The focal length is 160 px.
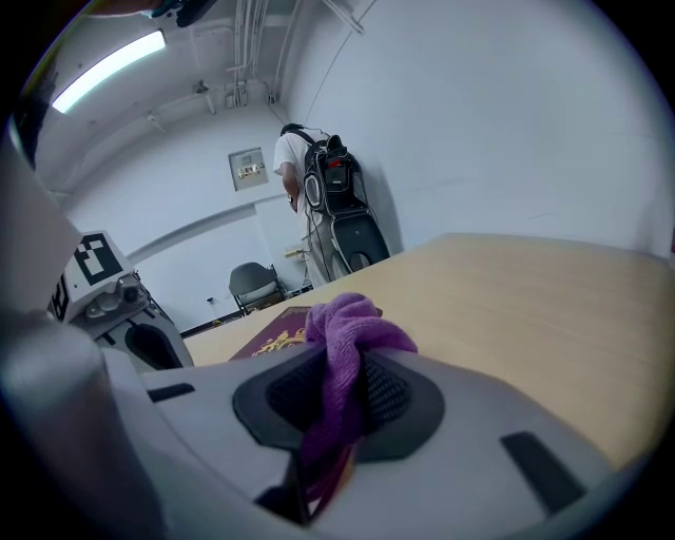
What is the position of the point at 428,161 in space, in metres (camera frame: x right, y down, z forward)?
(0.393, -0.472, 0.597)

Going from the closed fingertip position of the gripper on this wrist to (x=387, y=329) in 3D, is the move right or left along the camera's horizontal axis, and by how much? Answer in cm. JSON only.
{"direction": "right", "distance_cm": 3.6}

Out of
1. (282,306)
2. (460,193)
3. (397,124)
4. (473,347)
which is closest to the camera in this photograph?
(473,347)

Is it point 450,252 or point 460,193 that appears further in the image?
point 460,193

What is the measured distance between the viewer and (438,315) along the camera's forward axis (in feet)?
0.67

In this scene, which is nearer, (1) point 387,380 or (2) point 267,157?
(1) point 387,380

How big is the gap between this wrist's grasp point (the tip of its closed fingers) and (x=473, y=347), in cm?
16.0

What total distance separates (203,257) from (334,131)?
224.9 centimetres

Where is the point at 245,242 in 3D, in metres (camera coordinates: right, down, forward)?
(-1.359, -0.327, 2.014)

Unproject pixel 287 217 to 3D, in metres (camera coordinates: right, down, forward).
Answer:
(-0.780, -0.678, 2.144)

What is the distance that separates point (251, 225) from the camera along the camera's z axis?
2012 millimetres

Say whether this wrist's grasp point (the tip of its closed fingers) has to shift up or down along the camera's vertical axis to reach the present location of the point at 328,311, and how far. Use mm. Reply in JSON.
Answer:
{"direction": "up", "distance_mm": 20}

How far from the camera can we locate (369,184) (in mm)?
1016

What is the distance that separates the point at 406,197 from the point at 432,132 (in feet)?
1.17

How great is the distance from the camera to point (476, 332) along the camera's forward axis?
15.2 cm

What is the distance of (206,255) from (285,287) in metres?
1.23

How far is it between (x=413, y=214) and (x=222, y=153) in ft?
8.32

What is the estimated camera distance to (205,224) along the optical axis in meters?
1.75

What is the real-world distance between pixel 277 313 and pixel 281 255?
6.560ft

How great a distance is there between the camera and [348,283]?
401mm

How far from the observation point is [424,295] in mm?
261

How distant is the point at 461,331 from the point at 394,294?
14.1cm

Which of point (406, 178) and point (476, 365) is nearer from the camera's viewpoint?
point (476, 365)

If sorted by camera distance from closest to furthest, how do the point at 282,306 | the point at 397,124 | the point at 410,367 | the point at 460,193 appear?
the point at 410,367
the point at 282,306
the point at 460,193
the point at 397,124

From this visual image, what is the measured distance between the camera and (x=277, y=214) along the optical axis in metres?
2.09

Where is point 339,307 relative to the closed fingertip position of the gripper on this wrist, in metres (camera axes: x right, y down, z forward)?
(0.005, -0.023, 0.005)

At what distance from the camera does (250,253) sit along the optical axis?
206.7 cm
